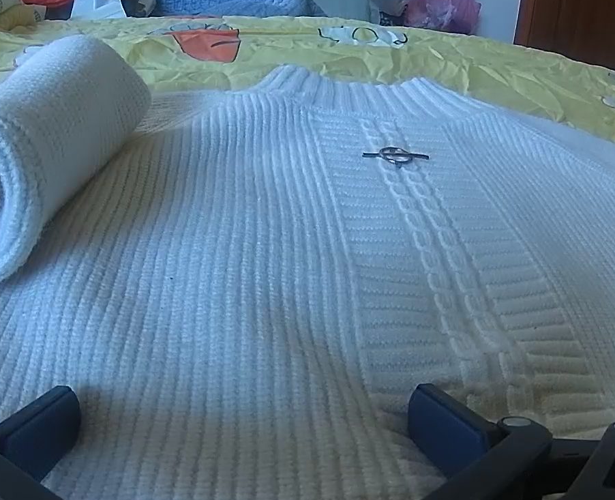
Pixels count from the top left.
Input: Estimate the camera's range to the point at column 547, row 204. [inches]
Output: ~9.9 inches
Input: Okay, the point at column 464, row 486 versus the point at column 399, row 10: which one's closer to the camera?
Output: the point at column 464, row 486
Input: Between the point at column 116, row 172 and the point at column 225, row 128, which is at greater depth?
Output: the point at column 225, row 128
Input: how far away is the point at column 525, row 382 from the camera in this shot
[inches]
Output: ~5.9 inches
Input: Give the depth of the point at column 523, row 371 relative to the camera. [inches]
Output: ~6.1 inches
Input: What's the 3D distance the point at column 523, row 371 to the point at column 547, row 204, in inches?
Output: ~5.0 inches
